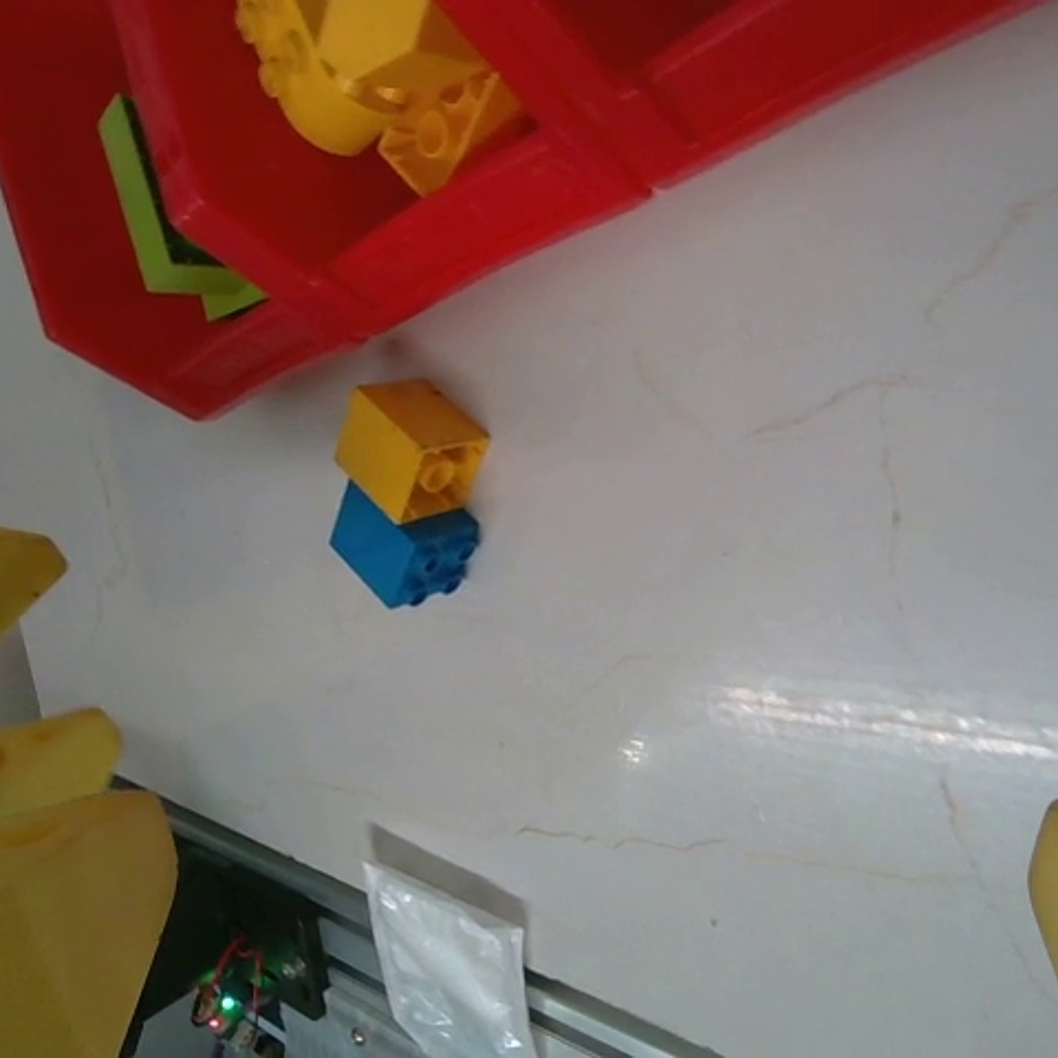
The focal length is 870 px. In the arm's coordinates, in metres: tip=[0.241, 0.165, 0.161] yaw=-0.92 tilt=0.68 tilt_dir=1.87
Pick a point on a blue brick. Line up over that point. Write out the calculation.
Blue brick: pixel (415, 560)
Spot straight below the gripper: (974, 548)
Gap right in the picture: about -0.171 m
Gap up in the picture: about -0.028 m
Picture right, in the arm's axes = (cos(yaw), sin(yaw)) = (cos(-0.92), sin(-0.92)) = (0.606, -0.796)
Picture up, in the arm's axes = (-sin(yaw), cos(yaw)) = (0.796, 0.606)
Move = gap right * picture right + gap up * picture up = -0.171 * (0.606, -0.796) + (-0.028) * (0.796, 0.606) = (-0.126, 0.119) m
New position = tip + move = (0.241, 0.165) + (-0.126, 0.119) = (0.115, 0.284) m
Distance to move = sqrt((-0.126)^2 + 0.119^2) = 0.173 m
Lined up before the move (within 0.02 m)? 0.173 >= 0.02, so no
